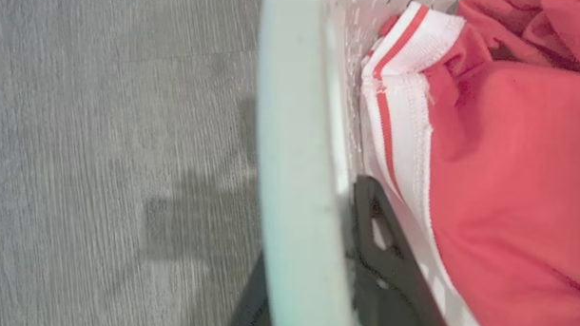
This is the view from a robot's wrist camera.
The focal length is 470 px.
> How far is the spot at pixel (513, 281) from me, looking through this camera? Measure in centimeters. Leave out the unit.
15.2
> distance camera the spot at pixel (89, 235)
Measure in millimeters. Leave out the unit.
367
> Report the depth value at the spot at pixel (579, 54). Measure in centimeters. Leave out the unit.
14.6
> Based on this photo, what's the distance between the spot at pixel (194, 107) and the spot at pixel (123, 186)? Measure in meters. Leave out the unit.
0.078
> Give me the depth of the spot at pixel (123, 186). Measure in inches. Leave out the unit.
14.4
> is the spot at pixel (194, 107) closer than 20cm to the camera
Nope.
